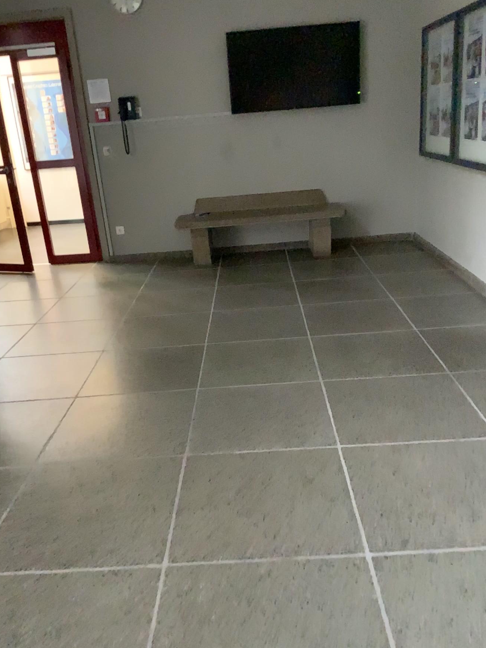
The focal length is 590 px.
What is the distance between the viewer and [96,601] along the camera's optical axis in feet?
6.08

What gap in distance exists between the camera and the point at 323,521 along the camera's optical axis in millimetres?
2144

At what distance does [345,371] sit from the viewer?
335 cm

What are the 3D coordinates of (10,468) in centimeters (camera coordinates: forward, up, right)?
(264, -65, -105)

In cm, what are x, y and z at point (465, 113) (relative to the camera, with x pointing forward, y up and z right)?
(451, 160, 169)

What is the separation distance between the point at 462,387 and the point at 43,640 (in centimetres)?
225

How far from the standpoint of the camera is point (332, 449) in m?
2.60

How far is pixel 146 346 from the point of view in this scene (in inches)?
156

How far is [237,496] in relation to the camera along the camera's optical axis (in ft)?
7.63

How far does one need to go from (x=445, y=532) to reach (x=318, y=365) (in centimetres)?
152

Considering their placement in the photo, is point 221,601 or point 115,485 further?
point 115,485

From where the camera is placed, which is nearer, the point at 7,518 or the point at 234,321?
the point at 7,518

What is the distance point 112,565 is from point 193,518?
1.13 ft

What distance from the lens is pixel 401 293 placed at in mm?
4601

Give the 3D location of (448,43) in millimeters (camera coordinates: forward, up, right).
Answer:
(4652, 2197, 1614)

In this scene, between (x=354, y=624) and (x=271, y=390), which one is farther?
(x=271, y=390)

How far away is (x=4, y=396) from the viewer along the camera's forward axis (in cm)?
337

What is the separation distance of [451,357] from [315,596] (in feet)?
6.50

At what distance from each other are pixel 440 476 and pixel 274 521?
0.70 m

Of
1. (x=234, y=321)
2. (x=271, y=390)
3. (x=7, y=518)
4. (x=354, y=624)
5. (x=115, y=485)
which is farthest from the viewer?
(x=234, y=321)

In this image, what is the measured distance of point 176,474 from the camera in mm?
2501

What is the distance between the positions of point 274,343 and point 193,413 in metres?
1.00

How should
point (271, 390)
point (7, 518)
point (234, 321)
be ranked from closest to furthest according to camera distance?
point (7, 518), point (271, 390), point (234, 321)
